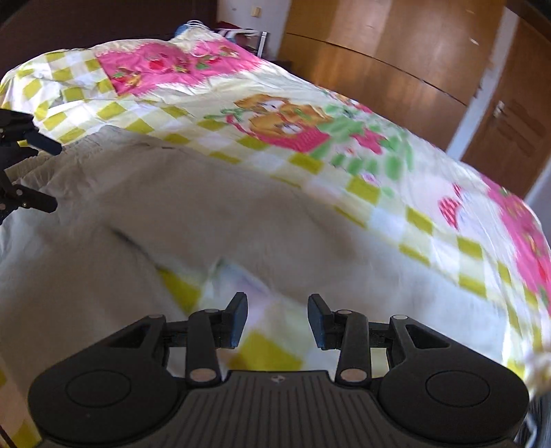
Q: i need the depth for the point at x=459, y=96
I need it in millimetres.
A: Estimated at 1336 mm.
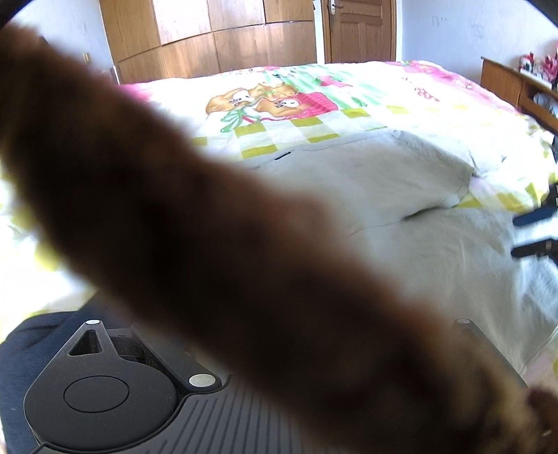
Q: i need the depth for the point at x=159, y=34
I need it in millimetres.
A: Estimated at 1355 mm.
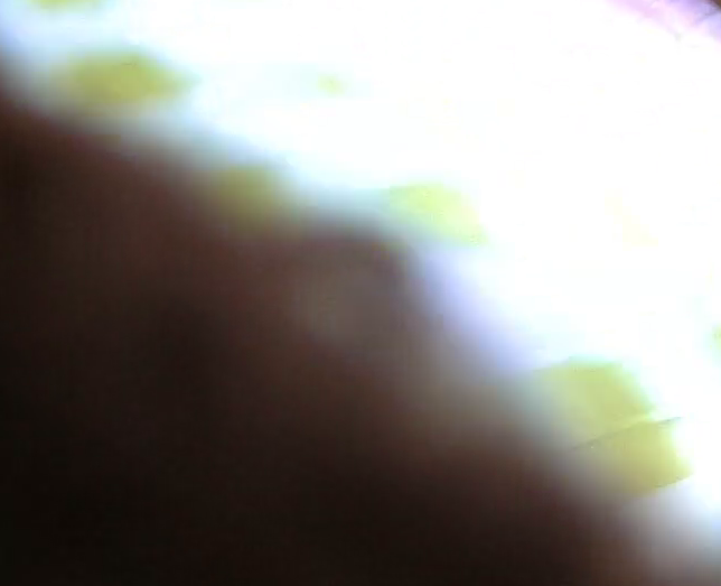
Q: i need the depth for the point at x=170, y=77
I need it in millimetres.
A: Estimated at 351 mm.
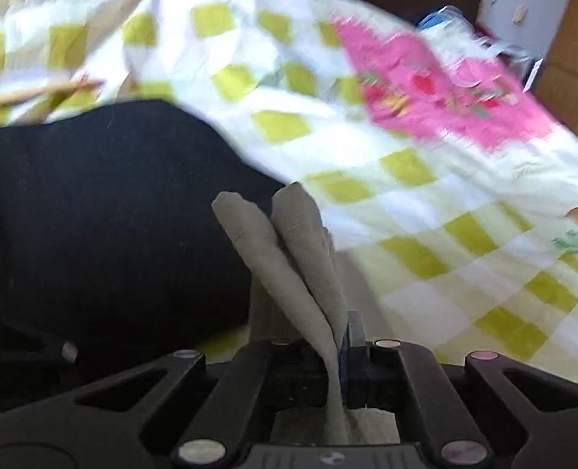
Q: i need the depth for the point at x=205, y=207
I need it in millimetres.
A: Estimated at 279 mm.
